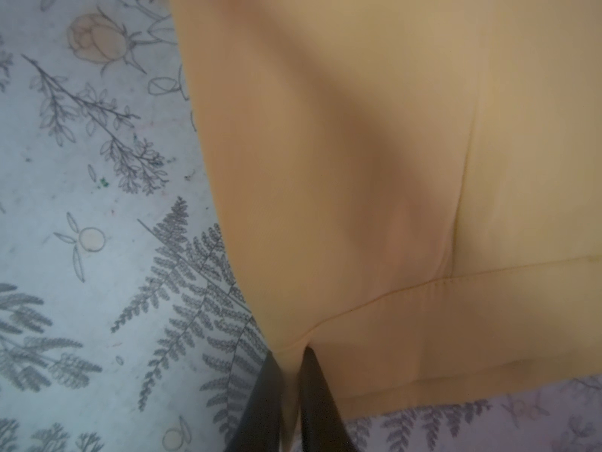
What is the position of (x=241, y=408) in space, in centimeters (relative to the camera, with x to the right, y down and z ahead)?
(-2.3, 6.5, 9.7)

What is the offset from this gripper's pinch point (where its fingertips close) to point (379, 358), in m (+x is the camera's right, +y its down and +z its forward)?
(0.037, 0.002, 0.010)

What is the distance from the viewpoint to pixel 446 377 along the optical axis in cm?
11.3

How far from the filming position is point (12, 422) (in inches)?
3.25

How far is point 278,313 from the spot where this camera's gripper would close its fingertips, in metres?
0.017

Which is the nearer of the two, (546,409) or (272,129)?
(272,129)

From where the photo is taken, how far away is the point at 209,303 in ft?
0.309

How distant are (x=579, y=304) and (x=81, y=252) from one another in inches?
7.96

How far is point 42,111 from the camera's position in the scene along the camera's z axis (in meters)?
0.082

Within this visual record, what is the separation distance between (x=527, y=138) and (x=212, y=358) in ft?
0.480

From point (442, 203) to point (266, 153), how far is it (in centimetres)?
7.2

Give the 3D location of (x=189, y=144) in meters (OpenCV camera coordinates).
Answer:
(-0.041, -0.028, 0.091)

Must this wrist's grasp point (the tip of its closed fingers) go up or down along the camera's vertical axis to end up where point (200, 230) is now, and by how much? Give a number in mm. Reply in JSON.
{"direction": "up", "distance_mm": 47}

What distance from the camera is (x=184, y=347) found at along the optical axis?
9.3 cm

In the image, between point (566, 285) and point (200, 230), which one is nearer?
point (200, 230)

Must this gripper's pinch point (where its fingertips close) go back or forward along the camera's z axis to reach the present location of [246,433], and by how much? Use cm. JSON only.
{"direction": "back", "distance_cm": 3.5}

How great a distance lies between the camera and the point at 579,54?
0.351 ft

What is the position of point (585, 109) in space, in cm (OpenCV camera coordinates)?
(11.6, -4.5, 10.7)

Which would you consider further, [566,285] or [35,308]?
[566,285]

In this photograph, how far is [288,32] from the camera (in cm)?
9.4

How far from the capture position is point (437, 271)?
10.7 cm

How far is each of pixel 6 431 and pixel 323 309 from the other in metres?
0.114

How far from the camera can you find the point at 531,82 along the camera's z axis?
104 millimetres

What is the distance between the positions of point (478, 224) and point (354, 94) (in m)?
0.069

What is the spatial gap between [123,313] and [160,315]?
0.012 meters
